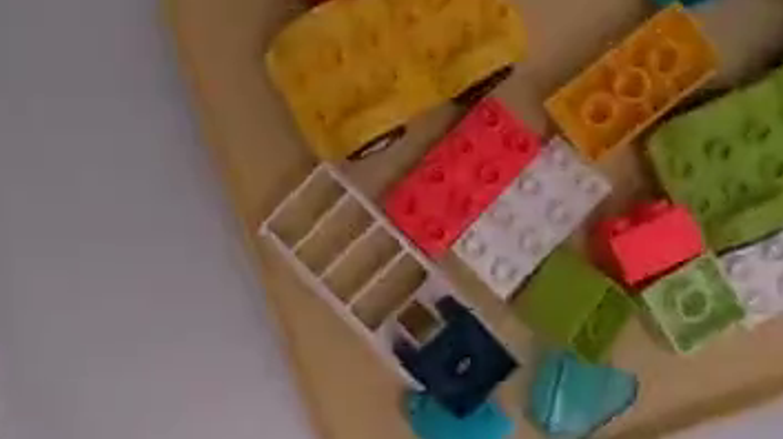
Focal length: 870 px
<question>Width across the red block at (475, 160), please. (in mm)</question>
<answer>I'd say 32mm.</answer>
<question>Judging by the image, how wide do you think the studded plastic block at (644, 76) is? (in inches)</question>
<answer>Close to 1.3in.</answer>
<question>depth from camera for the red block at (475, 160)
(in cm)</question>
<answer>35.2cm, roughly.</answer>
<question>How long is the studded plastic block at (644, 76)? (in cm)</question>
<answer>I make the studded plastic block at (644, 76) about 6.4cm.</answer>
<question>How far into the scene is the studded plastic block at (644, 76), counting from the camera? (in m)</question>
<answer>Depth: 0.334m.</answer>
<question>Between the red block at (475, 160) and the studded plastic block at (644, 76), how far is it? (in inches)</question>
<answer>Looks like 2.8in.</answer>
